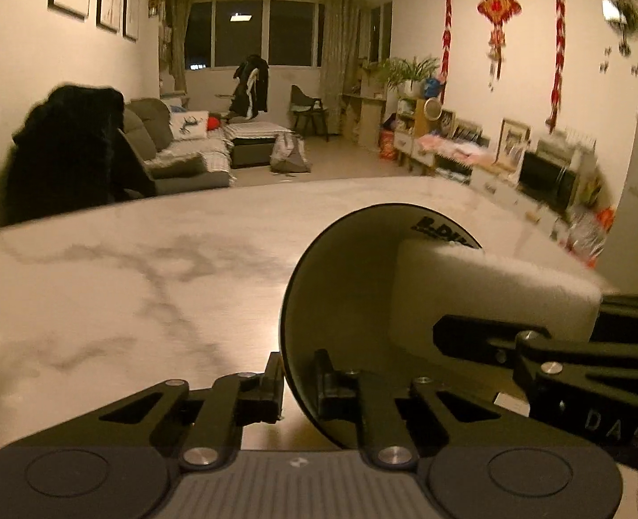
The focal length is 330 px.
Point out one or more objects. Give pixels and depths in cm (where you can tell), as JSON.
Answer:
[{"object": "marble table", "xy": [129, 284], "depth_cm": 24.4}, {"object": "dark bowl", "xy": [343, 293]}, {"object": "white sponge", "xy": [485, 293]}]

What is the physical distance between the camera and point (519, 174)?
6.188ft

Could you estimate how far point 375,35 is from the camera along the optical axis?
3.67m

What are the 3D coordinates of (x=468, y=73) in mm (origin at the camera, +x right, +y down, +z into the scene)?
(1373, -1703, 2436)

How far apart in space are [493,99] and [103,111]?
2.74 meters

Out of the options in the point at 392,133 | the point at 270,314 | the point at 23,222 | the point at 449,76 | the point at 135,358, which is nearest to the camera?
the point at 135,358

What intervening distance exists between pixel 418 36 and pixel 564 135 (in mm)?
2073

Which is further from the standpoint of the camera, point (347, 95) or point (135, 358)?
point (347, 95)

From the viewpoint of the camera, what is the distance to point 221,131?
2.81m

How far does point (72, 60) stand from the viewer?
107.3 cm

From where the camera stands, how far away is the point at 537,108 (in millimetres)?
1886

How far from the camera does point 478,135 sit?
98.04 inches

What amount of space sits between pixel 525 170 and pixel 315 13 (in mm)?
3607

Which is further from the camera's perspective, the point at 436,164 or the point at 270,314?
the point at 436,164

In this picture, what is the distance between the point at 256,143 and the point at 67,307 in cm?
290.3

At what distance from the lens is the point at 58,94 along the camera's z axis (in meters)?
0.67

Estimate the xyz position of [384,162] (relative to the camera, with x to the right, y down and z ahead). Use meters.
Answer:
(0.697, -1.028, 3.367)

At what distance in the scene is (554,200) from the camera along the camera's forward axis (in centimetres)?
163.8
